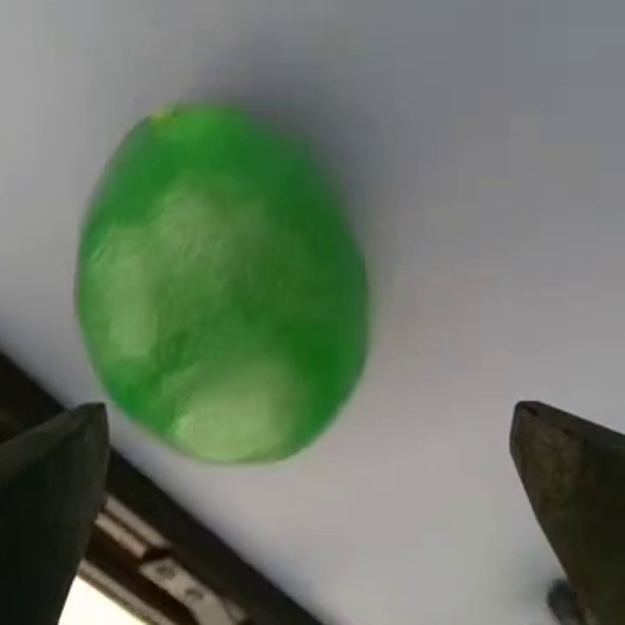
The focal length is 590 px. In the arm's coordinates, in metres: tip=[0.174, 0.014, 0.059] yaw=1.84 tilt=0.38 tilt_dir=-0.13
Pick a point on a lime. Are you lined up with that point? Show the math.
Lime: pixel (221, 280)
Spot straight below the gripper: (315, 373)
Gap right in the image ~ -0.020 m
Gap up in the image ~ 0.021 m
Image right, in the arm's axes = (cos(yaw), sin(yaw)) = (cos(1.84), sin(1.84)) = (-0.266, 0.964)
Image up, in the arm's axes = (-sin(yaw), cos(yaw)) = (-0.964, -0.266)
Move = gap right * image right + gap up * image up = -0.020 * (-0.266, 0.964) + 0.021 * (-0.964, -0.266) = (-0.015, -0.025) m
New position = tip + move = (0.174, 0.014) + (-0.015, -0.025) = (0.159, -0.011) m
Length of the move = sqrt((-0.015)**2 + (-0.025)**2) = 0.029 m
Lined up (within 0.02 m)? 0.029 >= 0.02, so no
